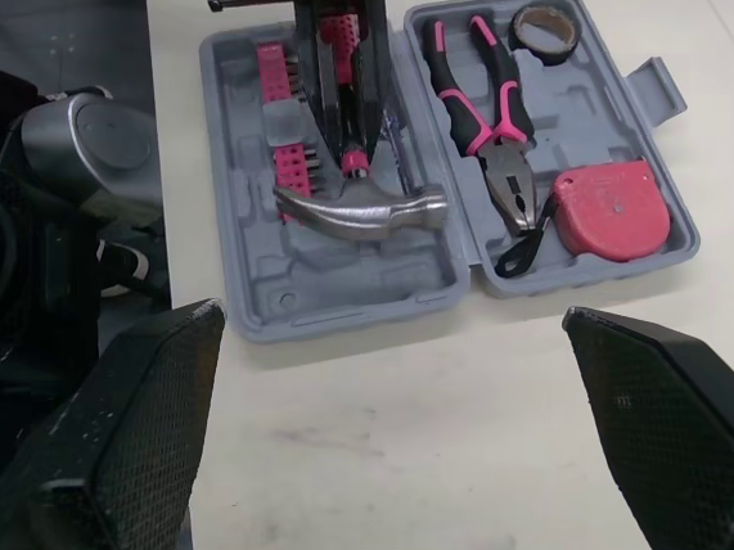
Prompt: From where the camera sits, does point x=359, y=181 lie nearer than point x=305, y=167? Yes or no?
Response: yes

